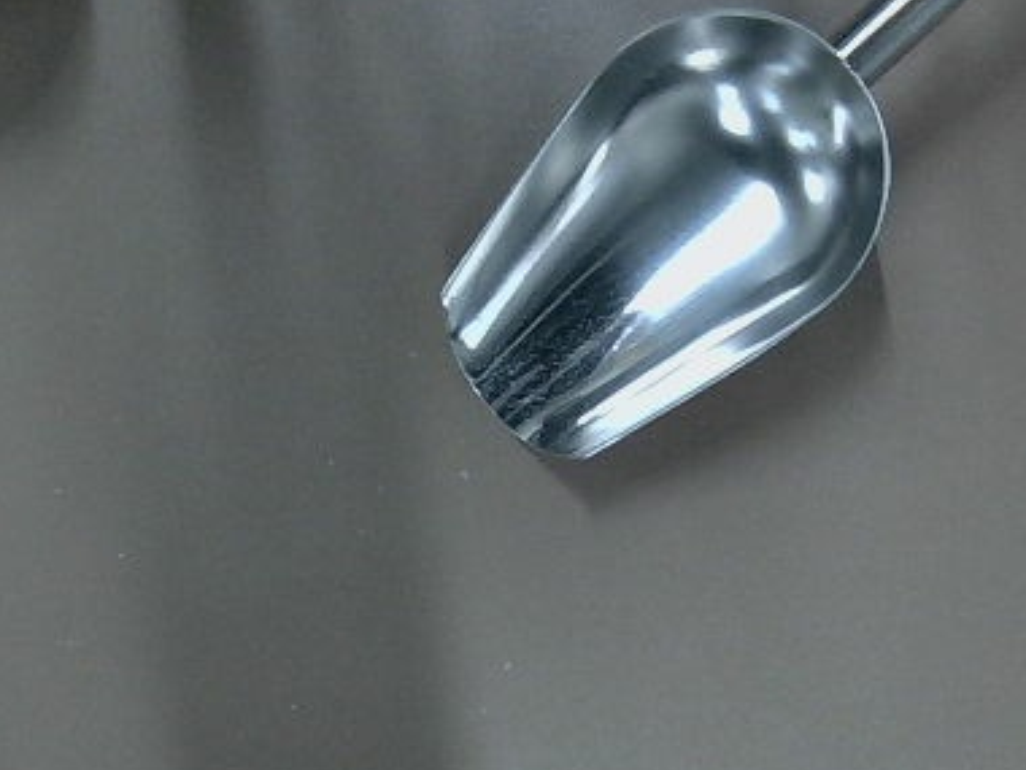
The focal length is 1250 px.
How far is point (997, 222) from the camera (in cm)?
39.8
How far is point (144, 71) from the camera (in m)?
0.413
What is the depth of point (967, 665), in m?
0.393
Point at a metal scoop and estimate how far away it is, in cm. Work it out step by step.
Pixel: (697, 203)
Endpoints: (692, 17), (885, 210)
Size in the image = sqrt((885 - 692)^2 + (210 - 17)^2) = 273 px
Actual size: about 8.0 cm
Depth = focal length * actual size / size in the image = 1250 * 8.0 / 273 = 36.6 cm
